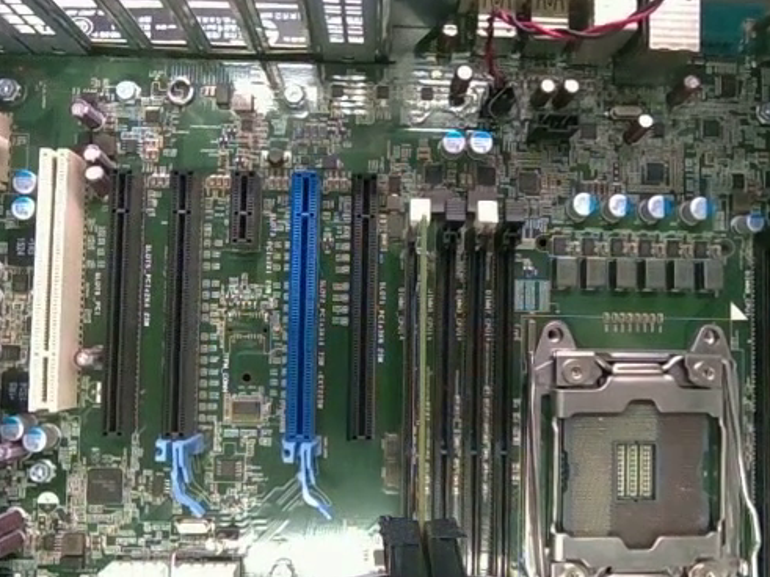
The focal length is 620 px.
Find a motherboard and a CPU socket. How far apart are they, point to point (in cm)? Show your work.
Motherboard: at (331, 301), depth ≈ 21.5 cm
CPU socket: at (637, 497), depth ≈ 21.3 cm
Gap in the image plane ≈ 12.6 cm
Depth gap = 21.5 - 21.3 = 0.2 cm
Straight-line distance = sqrt(gap in the image plane^2 + depth gap^2) = sqrt(12.6^2 + 0.2^2) = 12.6 cm
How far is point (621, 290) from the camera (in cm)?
21.8
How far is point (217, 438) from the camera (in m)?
0.212
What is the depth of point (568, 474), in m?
0.212
